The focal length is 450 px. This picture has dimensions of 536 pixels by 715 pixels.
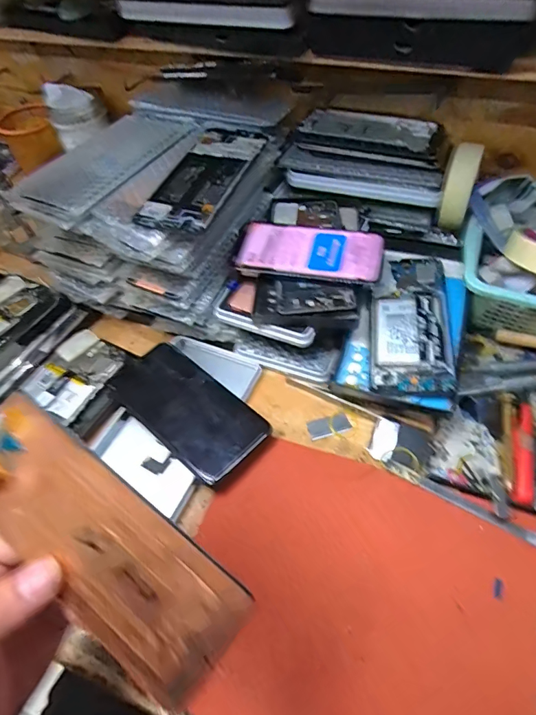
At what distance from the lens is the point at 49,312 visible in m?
0.486

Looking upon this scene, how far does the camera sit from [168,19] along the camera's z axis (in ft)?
1.374

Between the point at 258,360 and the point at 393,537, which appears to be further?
the point at 258,360

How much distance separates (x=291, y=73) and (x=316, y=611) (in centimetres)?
48.5

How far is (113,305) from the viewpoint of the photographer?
487 millimetres

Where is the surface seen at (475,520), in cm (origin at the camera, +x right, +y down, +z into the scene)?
(16.1, 12.6, 34.6)

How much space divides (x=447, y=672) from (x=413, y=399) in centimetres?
19.1

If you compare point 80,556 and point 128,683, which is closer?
point 80,556

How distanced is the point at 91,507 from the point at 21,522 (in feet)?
0.150

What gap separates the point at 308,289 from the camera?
42.1 cm

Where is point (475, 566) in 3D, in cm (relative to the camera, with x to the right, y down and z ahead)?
(15.2, 15.3, 32.8)

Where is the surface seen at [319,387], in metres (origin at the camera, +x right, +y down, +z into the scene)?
(0.051, 0.029, 0.437)

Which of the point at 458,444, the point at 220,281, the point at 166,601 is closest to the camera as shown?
the point at 166,601

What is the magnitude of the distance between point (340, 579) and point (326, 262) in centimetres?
27.0

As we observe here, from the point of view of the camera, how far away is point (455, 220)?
45.6 centimetres

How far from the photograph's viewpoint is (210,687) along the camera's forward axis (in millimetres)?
298

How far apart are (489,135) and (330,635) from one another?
489 millimetres

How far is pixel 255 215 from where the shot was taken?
0.479 metres

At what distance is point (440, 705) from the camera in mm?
284

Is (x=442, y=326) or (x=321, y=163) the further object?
(x=321, y=163)

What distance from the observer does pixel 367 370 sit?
408 millimetres

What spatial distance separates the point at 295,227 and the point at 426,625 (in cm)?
36.1

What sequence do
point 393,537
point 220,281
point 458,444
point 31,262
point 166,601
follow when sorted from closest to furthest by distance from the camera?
point 166,601 → point 393,537 → point 458,444 → point 220,281 → point 31,262
